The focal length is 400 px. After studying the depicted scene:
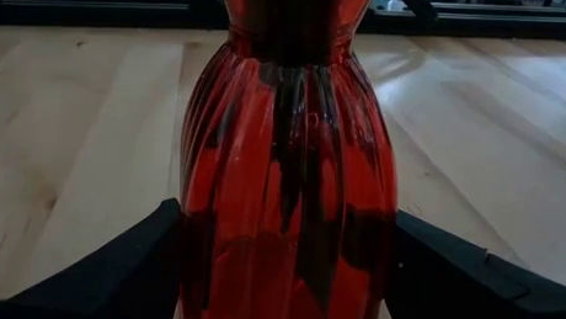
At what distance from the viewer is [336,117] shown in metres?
0.083

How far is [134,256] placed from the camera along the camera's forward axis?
69 millimetres

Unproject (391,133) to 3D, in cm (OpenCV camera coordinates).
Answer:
(6.0, -1.5, 23.1)

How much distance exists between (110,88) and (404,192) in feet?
0.600

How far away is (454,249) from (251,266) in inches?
1.58

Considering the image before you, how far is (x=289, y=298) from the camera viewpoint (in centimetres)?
8.7

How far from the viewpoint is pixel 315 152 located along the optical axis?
82 millimetres

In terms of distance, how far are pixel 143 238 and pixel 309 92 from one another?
44mm

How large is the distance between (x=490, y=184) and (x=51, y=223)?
194 mm

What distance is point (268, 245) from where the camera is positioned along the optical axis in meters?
0.084

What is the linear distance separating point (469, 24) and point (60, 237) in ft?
1.492

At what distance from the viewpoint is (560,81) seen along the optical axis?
0.330 m

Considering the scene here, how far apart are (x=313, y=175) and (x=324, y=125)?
1.0 centimetres

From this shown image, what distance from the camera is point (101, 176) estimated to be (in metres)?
0.169

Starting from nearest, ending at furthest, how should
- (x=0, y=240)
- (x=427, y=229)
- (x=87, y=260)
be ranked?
1. (x=87, y=260)
2. (x=427, y=229)
3. (x=0, y=240)

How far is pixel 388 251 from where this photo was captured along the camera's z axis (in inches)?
3.66

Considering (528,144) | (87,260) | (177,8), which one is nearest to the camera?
(87,260)

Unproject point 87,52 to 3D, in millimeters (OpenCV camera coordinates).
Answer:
(-149, -81, 288)

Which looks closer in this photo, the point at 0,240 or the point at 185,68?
the point at 0,240

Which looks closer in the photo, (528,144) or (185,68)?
(528,144)

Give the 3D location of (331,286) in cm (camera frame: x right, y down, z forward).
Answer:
(1.0, 2.7, 8.8)

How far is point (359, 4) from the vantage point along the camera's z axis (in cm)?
8.0

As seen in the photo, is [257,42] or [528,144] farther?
[528,144]
